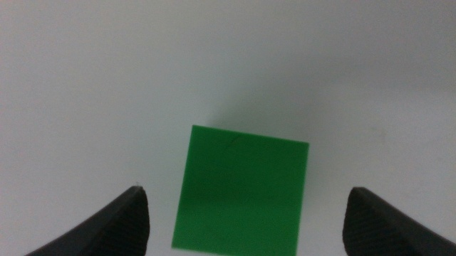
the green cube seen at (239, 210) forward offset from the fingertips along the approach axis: 14mm.
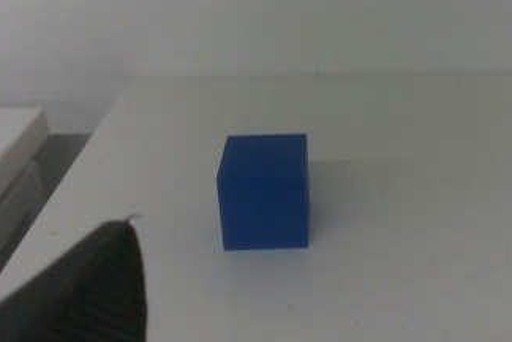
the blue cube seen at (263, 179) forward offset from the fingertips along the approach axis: 256mm.
